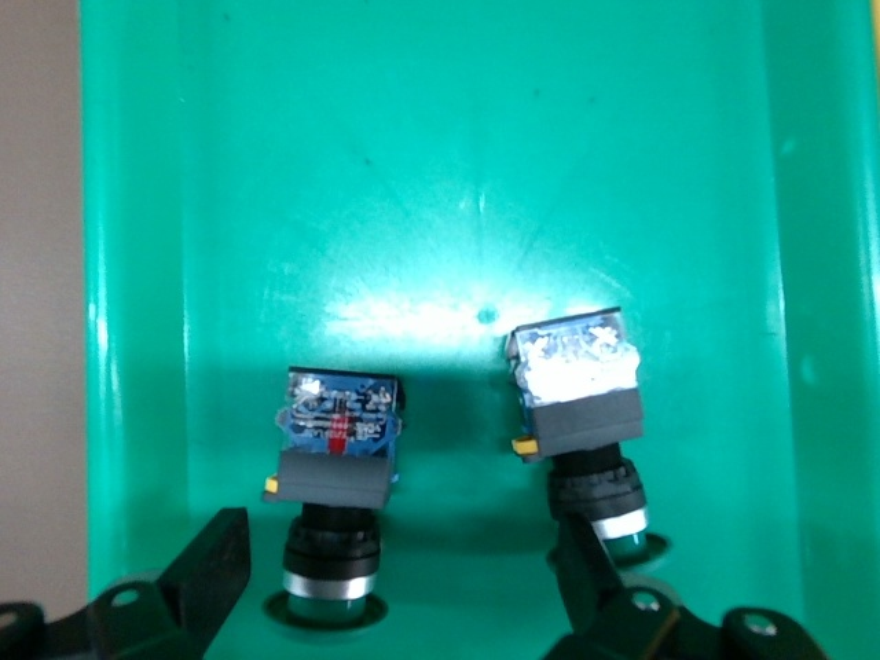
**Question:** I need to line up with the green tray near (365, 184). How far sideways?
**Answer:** left by 1.7 cm

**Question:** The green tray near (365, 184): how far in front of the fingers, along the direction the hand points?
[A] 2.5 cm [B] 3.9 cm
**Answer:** B

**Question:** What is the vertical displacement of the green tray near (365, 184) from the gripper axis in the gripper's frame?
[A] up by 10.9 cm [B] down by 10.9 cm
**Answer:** A

